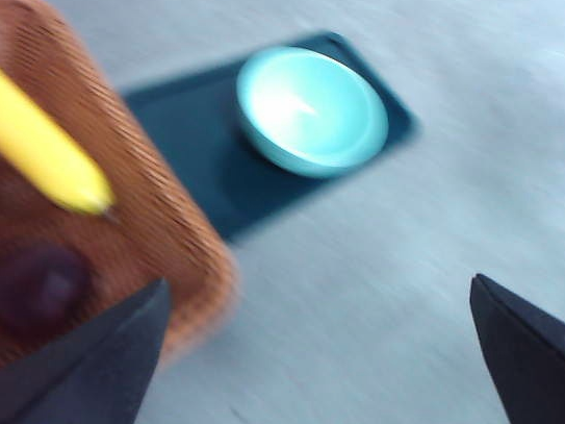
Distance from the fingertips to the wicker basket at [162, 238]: twenty-two centimetres.
